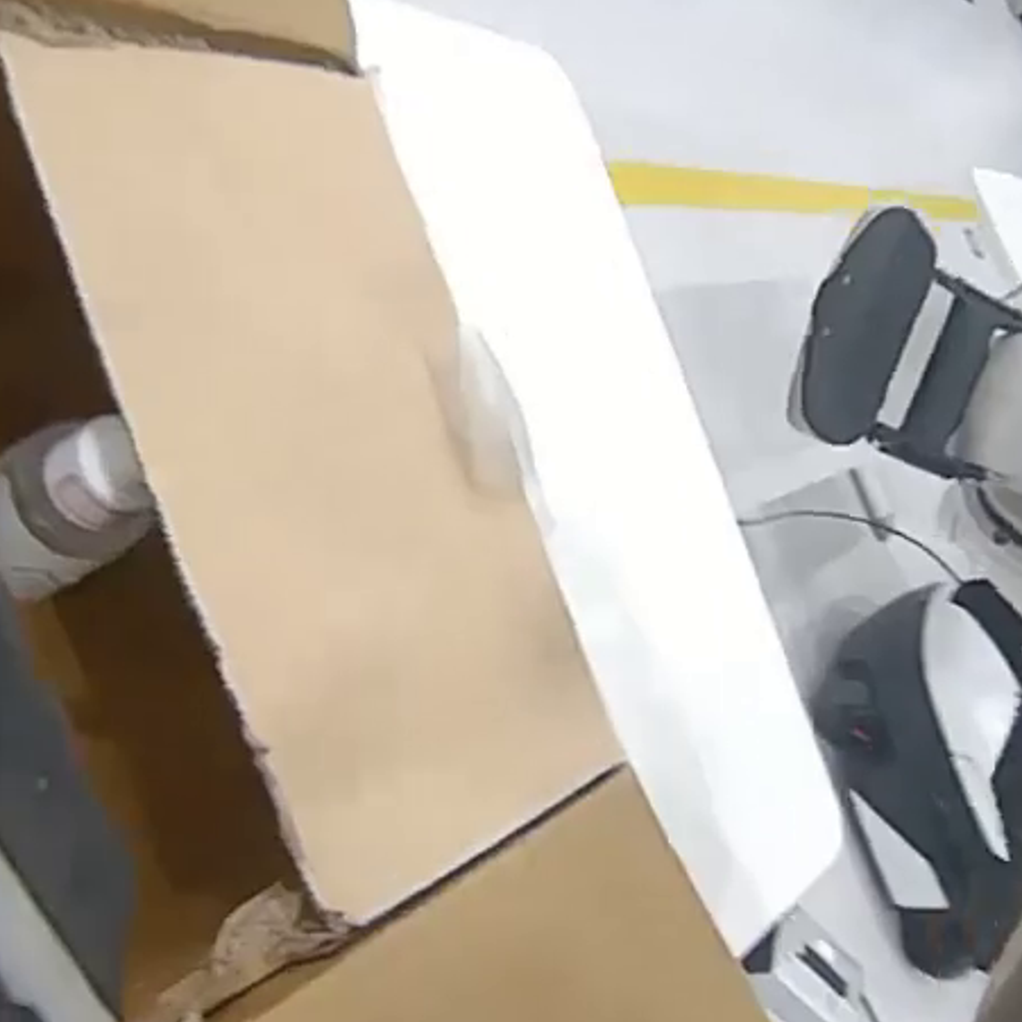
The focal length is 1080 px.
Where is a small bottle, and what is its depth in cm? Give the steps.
Location: (66, 499)
Edges: (22, 443), (103, 561)
Size in pixels = √((103 - 22)² + (561 - 443)²) = 143 px
Actual size ≈ 3.8 cm
Depth = focal length · actual size / size in pixels = 1080 · 3.8 / 143 = 28.7 cm
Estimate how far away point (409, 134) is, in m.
0.612
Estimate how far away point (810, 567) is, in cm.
216.6
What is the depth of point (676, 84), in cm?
258.6
